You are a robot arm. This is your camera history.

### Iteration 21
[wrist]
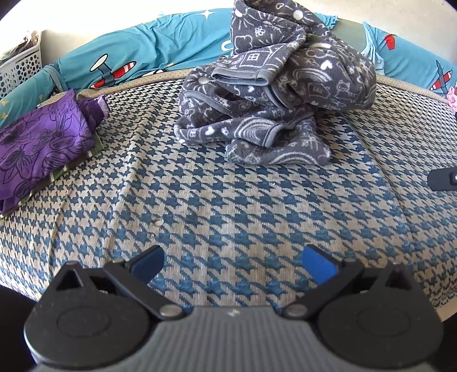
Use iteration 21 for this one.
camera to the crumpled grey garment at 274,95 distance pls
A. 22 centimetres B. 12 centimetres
A
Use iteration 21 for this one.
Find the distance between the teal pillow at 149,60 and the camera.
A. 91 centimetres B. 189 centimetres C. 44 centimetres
C

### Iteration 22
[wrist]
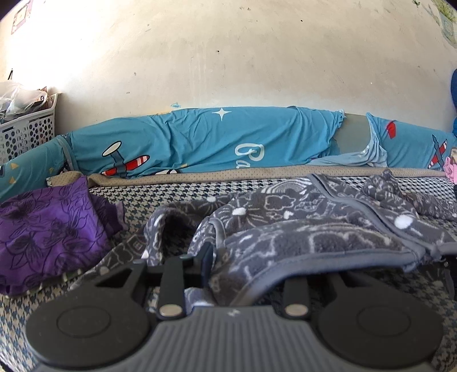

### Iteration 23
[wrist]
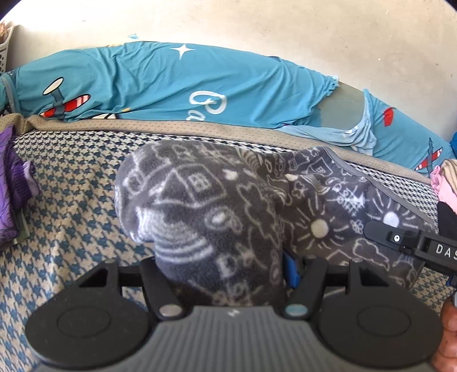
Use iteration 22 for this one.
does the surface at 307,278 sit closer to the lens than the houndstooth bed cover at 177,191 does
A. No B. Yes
B
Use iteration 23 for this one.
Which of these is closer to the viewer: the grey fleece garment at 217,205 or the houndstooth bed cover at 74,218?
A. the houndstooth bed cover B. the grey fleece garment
B

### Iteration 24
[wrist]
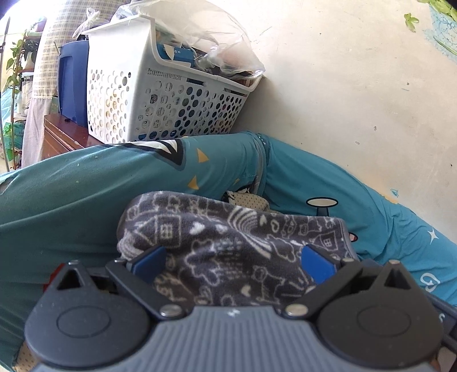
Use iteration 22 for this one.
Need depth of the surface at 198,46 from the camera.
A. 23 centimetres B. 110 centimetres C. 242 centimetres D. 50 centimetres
D
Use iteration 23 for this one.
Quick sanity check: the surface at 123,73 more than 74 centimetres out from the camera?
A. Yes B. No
B
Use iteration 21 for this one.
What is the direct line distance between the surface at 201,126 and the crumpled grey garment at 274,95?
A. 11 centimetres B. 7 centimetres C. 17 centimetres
A
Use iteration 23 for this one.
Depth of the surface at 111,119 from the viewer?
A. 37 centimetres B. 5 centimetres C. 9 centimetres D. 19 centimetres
A
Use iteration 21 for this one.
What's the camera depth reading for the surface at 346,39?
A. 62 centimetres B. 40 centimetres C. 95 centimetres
B
